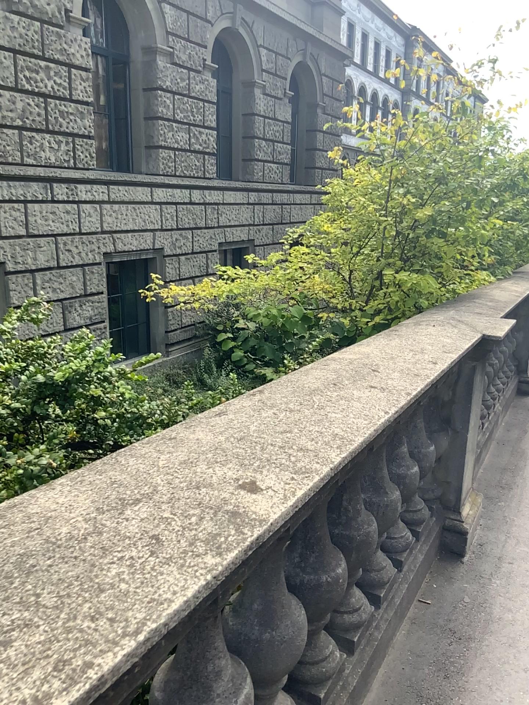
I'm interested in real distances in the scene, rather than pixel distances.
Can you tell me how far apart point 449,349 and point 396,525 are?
0.69m

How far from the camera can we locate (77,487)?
0.85m

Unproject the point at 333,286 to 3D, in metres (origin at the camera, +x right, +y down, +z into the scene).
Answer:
(0.45, -0.38, 3.81)

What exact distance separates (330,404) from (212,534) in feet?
1.97

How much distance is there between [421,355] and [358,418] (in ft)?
2.30

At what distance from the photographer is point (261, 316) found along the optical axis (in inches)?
150

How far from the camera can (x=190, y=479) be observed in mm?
900

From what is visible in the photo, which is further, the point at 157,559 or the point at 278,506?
the point at 278,506

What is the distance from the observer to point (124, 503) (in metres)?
0.81

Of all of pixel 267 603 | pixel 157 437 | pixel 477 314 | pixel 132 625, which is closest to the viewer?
pixel 132 625

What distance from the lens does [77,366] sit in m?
1.67

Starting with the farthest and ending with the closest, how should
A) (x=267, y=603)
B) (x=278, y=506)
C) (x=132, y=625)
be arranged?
(x=267, y=603), (x=278, y=506), (x=132, y=625)

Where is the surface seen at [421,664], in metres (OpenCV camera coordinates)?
(0.55, 1.10, 2.02)

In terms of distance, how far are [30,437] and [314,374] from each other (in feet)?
2.74

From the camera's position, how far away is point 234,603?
118cm

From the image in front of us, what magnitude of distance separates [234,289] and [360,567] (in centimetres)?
250

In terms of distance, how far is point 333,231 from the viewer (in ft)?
13.1

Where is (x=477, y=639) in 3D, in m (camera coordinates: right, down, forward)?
(0.78, 1.08, 2.15)

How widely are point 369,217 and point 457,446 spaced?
165cm

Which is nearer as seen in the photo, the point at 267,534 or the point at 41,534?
the point at 41,534

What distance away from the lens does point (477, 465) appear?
3766 mm

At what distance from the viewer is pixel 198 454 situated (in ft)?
3.26
